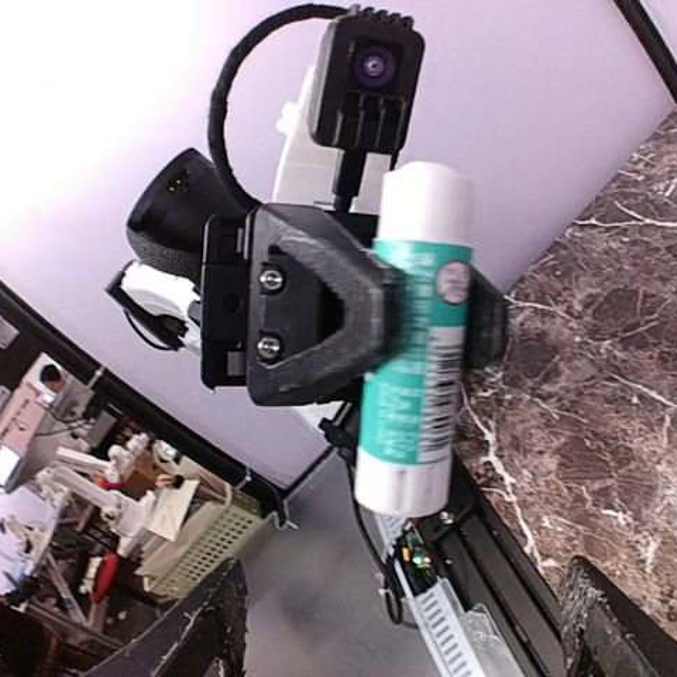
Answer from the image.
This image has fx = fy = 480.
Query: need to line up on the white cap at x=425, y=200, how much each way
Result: 0.005 metres right, 0.070 metres up
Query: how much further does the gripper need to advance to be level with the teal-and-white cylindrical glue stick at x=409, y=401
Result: 0.029 metres
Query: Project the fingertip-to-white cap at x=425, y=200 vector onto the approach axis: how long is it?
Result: 0.042 metres
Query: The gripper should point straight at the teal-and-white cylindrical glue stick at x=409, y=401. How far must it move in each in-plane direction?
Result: 0.001 metres right, 0.029 metres up
